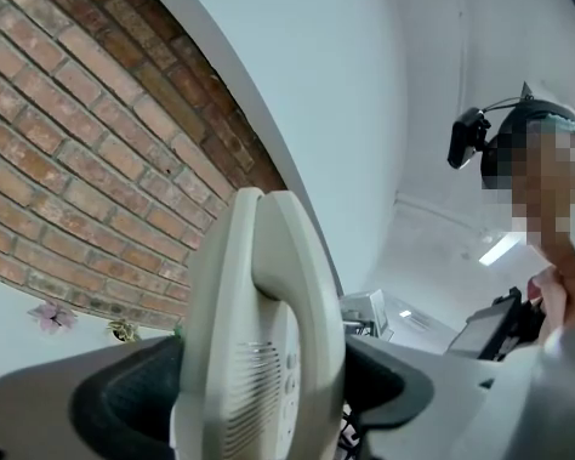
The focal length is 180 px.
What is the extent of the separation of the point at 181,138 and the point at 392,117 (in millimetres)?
1348

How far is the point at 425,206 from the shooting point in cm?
200.9

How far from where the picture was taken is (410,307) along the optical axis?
10.934 feet

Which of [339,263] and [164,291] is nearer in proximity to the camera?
[164,291]

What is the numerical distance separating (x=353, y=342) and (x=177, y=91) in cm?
52.6

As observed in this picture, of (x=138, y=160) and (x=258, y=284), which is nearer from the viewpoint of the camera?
(x=258, y=284)

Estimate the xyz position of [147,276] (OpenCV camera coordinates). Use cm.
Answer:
(-37.9, 12.1, 39.9)

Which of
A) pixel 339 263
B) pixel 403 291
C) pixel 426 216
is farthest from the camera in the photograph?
pixel 403 291

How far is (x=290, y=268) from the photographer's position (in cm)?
7.1

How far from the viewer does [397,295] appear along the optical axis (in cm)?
365.3

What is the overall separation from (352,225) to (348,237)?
0.278ft

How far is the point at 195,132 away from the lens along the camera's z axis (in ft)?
1.302

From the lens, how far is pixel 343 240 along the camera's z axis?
111.0 centimetres

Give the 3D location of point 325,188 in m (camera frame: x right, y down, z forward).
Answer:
(0.146, -0.157, 0.699)

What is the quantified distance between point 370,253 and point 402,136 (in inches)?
50.71

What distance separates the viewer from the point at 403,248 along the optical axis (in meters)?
2.837

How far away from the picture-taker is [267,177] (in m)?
0.641
